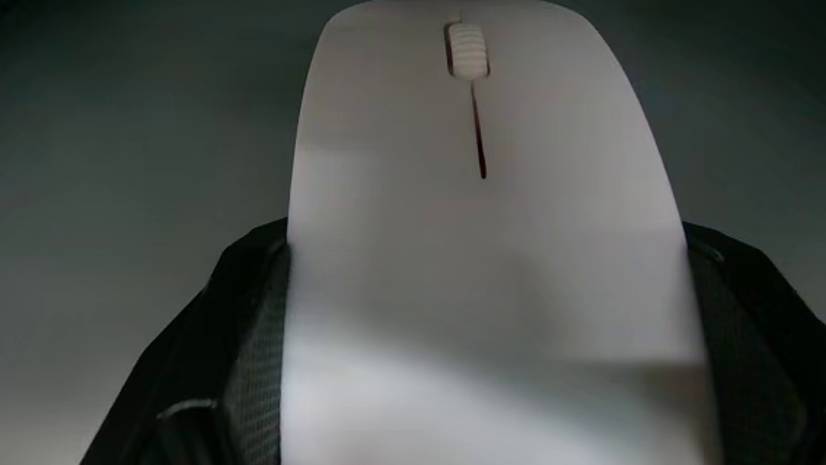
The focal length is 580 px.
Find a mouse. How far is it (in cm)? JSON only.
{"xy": [493, 362], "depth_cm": 7.1}
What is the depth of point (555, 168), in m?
0.088
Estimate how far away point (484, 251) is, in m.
0.079
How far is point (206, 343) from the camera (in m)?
0.065
